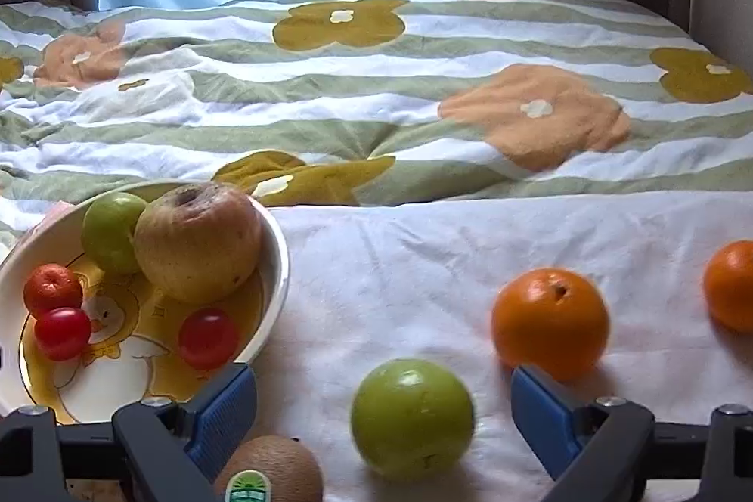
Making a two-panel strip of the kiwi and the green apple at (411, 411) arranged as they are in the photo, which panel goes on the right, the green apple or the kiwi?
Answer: the green apple
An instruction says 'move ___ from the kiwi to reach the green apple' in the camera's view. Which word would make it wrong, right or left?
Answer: left
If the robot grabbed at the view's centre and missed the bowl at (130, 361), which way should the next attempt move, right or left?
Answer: left
